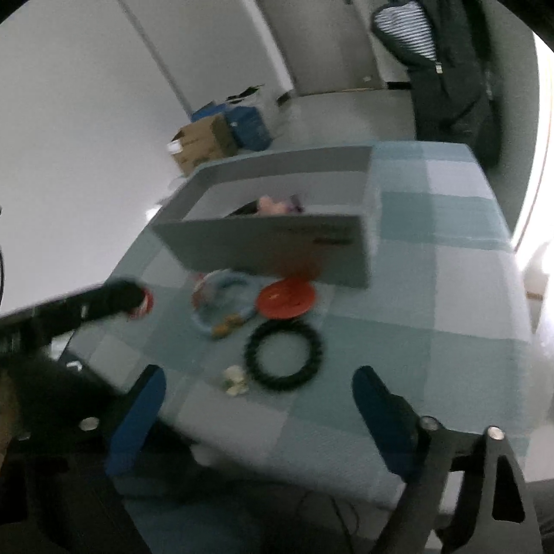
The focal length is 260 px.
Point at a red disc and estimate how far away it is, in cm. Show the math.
Location: (287, 298)
Endpoints: (257, 309), (314, 290)
Apparent span = √((314 − 257)² + (309 − 290)²) = 60 px
Actual span ≈ 4.2 cm
Depth = focal length × actual span ÷ apparent span = 260 × 4.2 ÷ 60 = 18.2 cm
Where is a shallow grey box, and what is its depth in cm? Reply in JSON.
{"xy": [328, 243], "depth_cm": 15.2}
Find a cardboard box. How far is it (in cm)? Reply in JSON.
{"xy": [207, 139], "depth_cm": 99.2}
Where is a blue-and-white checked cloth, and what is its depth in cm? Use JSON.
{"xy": [441, 326], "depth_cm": 13.4}
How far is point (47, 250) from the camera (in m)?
0.74
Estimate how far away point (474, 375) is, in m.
0.11
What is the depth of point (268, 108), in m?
1.29
